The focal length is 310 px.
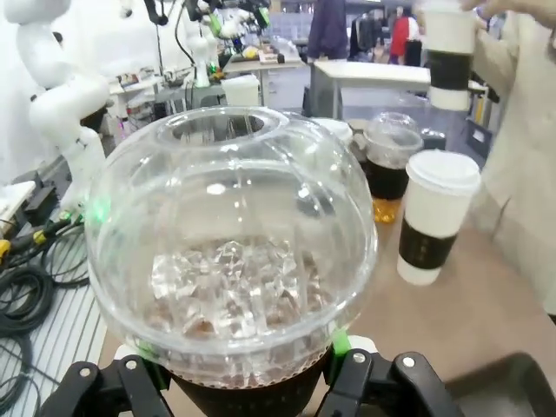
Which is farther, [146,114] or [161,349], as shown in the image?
[146,114]

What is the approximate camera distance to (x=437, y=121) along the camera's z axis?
3.645 m

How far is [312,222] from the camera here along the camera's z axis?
8.7 centimetres

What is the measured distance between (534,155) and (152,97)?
2.762 metres

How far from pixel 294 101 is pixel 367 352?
4.345m

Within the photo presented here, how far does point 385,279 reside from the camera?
40.6cm

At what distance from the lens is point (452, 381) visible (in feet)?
0.806

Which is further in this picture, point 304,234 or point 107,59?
point 107,59

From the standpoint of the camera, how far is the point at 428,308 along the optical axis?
0.357 m

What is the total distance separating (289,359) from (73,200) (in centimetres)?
87.8

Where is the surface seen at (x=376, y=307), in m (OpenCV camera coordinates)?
(0.121, 0.114, 0.366)

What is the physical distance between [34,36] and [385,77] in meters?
1.849

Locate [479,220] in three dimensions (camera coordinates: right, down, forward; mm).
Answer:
(375, 8, 506)

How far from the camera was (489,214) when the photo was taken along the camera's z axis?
0.479 meters

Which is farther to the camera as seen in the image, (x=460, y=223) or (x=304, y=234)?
(x=460, y=223)

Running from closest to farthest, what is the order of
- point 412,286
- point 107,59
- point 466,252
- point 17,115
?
point 412,286
point 466,252
point 107,59
point 17,115

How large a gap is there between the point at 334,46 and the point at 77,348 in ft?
7.718

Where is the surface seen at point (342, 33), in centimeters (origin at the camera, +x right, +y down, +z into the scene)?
(48.0, -136.3, 204.8)

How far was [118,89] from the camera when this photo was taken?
199.5cm

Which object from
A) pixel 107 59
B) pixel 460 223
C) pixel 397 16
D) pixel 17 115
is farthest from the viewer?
pixel 397 16

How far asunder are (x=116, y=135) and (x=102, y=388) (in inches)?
138.34

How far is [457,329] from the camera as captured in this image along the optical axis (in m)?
0.324

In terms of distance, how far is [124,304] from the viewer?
7.7 cm
